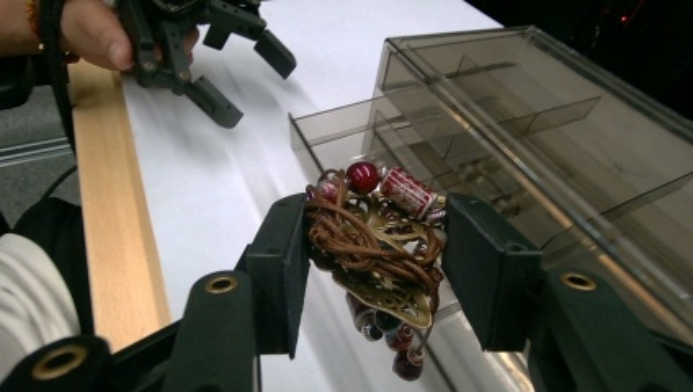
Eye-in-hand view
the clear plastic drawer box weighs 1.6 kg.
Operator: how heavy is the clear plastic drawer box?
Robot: the clear plastic drawer box weighs 1.6 kg.
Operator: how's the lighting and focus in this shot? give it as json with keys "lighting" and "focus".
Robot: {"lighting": "fairly dim, with a dark background", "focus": "a bit soft but readable"}
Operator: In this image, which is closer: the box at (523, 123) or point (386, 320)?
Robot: Point (386, 320)
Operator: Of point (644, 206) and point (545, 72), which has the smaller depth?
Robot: Point (644, 206)
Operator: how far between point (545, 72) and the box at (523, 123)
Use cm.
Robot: 8.5 cm
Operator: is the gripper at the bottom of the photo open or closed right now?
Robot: it's partly open, with its jaws closed around something.
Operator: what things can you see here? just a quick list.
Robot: beaded jewelry with brown cord, clear plastic drawer box, black grippers, a hand, white table surface
